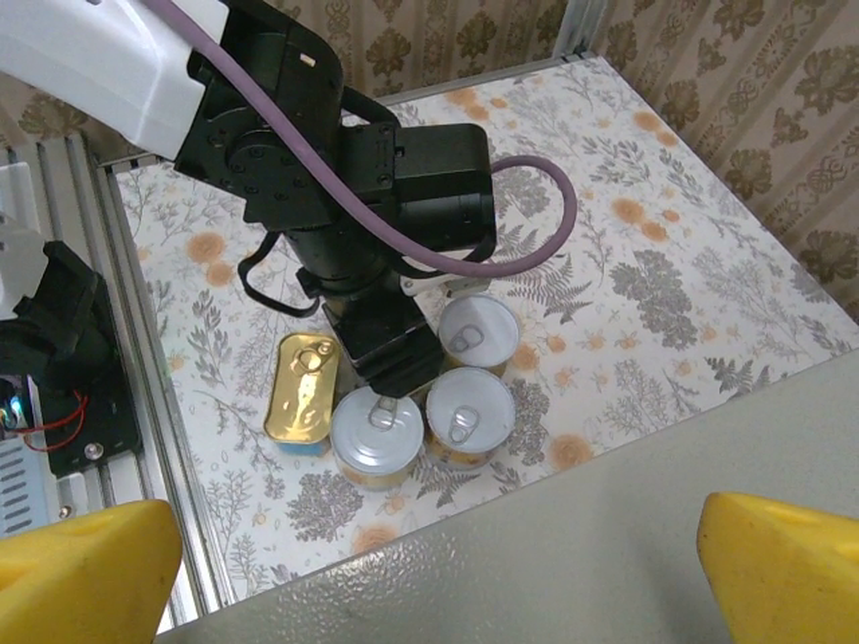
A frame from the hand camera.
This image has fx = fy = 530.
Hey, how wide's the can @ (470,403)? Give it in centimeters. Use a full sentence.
In reality, the can @ (470,403) is 7.2 cm wide.
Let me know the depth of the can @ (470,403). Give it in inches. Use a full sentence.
The estimated depth of the can @ (470,403) from the camera is 17.3 in.
